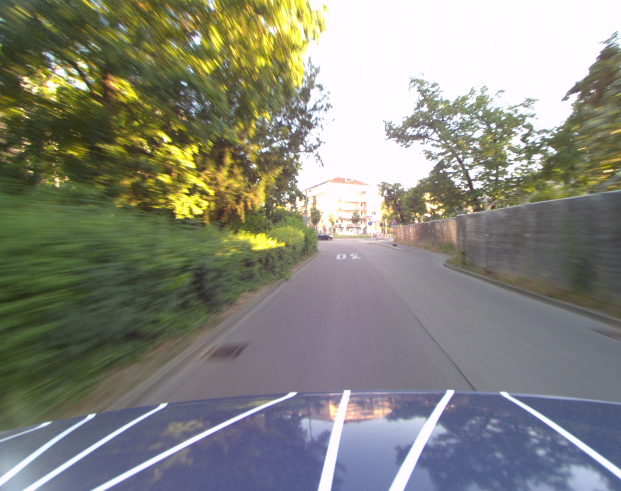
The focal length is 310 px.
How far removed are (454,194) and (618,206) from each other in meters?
15.0

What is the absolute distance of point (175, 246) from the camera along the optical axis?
17.3 feet

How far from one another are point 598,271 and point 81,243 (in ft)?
26.1

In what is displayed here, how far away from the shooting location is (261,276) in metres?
9.32

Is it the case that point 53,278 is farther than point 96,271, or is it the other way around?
point 96,271

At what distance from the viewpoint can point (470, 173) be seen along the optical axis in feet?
60.4

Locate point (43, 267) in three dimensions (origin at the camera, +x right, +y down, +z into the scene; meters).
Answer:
(-2.27, 0.18, 2.95)

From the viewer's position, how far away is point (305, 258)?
1842cm

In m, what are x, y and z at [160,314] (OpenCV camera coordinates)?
(-1.95, 0.91, 4.39)

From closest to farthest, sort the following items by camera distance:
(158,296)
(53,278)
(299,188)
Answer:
(53,278), (158,296), (299,188)

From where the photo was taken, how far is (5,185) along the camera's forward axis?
681cm

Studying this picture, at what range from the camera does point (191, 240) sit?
5.83 m

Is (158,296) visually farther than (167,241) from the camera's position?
No

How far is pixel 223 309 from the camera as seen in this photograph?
5914mm

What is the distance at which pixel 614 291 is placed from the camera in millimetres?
4857

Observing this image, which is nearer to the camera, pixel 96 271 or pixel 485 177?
pixel 96 271

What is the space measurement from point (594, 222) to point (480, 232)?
513 centimetres

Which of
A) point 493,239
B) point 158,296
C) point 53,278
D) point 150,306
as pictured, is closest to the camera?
point 53,278

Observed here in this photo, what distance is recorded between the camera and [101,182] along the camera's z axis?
7.66 metres

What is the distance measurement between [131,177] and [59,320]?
30.1 feet

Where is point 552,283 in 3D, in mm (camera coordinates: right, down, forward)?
(5687, 891, 6529)

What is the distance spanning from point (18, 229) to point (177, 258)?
6.77ft

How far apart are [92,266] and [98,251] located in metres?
0.16
